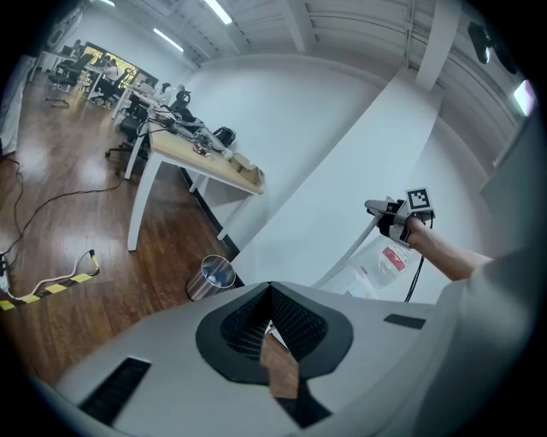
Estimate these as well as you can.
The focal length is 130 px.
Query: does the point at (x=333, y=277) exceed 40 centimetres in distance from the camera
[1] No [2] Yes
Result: 2
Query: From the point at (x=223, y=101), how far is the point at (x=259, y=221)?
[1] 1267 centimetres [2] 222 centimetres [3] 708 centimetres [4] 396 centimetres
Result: 2
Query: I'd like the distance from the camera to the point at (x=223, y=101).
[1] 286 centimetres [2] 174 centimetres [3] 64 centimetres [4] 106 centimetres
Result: 2
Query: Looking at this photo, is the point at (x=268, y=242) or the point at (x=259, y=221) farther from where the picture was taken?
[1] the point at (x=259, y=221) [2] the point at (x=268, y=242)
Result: 1
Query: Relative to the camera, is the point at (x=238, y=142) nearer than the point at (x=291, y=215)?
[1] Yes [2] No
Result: 2
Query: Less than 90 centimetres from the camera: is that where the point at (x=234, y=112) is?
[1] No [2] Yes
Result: 1
